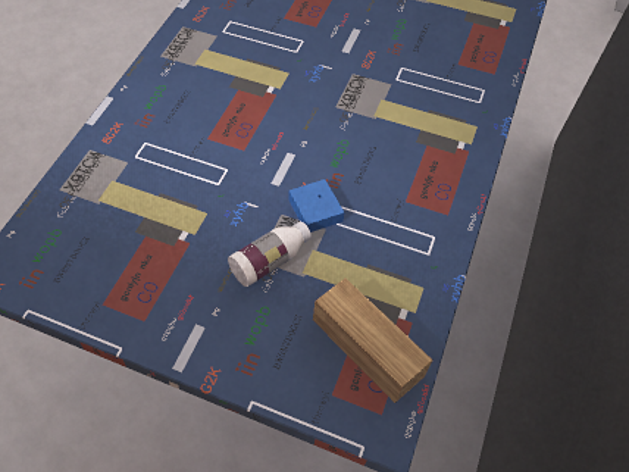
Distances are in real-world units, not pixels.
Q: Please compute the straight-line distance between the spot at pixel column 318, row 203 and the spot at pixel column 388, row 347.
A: 0.266 metres.
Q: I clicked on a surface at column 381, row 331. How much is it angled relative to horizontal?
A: 0 deg.
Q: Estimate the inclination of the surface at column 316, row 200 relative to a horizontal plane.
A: 0 deg.
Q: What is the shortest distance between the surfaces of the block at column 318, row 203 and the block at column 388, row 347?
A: 0.120 metres.
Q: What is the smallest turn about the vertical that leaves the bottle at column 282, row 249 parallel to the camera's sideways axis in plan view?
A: 39 deg.
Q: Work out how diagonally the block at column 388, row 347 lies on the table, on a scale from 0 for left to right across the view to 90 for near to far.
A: 47 deg.
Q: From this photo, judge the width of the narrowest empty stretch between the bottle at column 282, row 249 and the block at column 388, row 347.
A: 0.085 metres.
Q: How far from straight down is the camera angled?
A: 35 deg.
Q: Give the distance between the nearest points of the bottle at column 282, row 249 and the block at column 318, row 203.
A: 0.010 metres.
